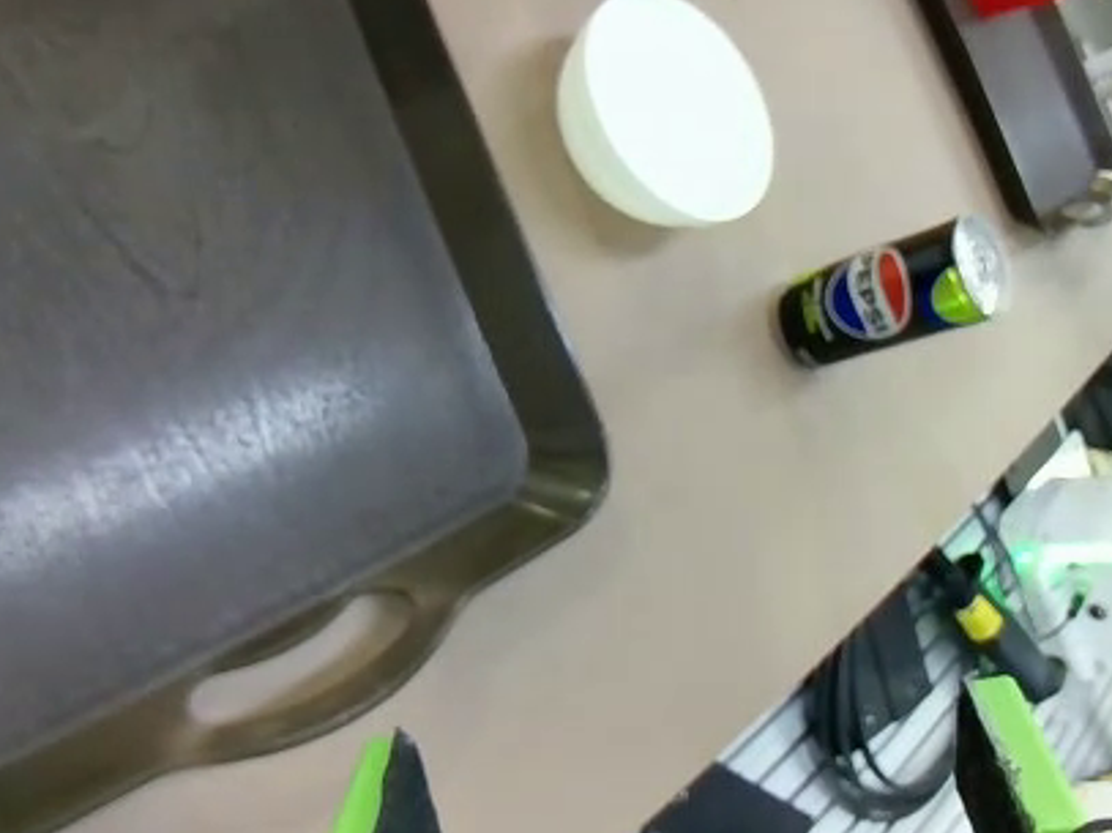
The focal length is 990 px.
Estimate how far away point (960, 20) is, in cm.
74.8
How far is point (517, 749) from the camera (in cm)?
35.1
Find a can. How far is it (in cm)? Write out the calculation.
Pixel: (919, 285)
Opposite edges: (876, 249), (908, 339)
Apparent size = √((908 - 876)² + (339 - 249)²) = 96 px
True size ≈ 4.5 cm
Depth = focal length · true size / apparent size = 990 · 4.5 / 96 = 46.4 cm
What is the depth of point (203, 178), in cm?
32.0
